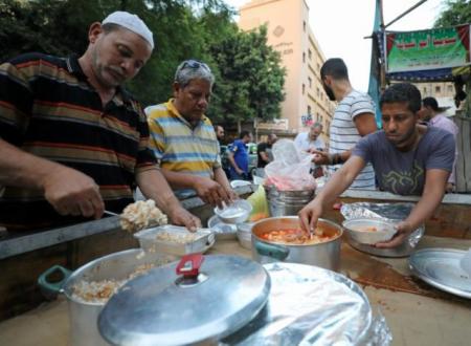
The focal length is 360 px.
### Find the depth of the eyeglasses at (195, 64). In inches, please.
I'd say 70.4 inches.

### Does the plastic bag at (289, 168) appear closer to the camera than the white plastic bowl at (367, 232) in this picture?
no

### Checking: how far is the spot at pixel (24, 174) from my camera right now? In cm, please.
Depth: 99.9 centimetres.

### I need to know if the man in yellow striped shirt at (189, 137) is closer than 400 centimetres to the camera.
yes

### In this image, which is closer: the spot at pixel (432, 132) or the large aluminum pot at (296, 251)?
That's the large aluminum pot at (296, 251).

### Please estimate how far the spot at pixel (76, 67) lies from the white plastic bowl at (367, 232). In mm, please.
Looks like 1249 millimetres.

